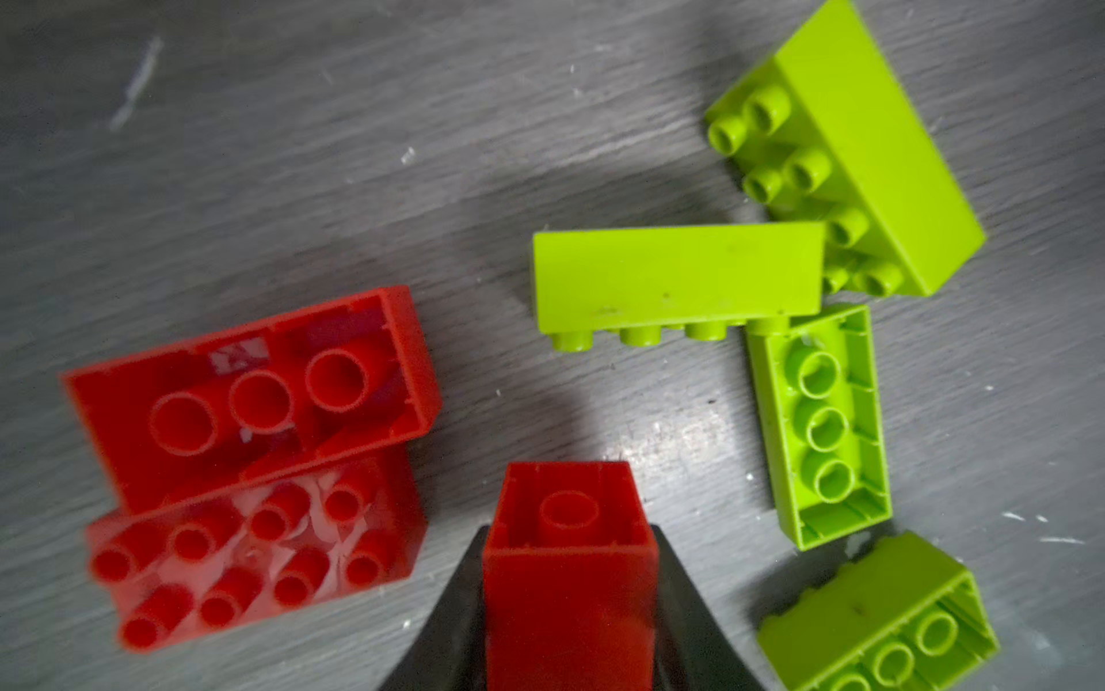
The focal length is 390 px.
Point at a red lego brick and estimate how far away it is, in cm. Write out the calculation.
Location: (570, 553)
Opposite edges: (484, 576), (657, 576)
Size in the image = 657 − 484 = 173 px
Real size ≈ 3.2 cm
Depth = focal length × real size / size in the image = 390 × 3.2 / 173 = 7.2 cm
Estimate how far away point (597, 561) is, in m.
0.070
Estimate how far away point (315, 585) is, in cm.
8.8
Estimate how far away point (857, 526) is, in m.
0.117
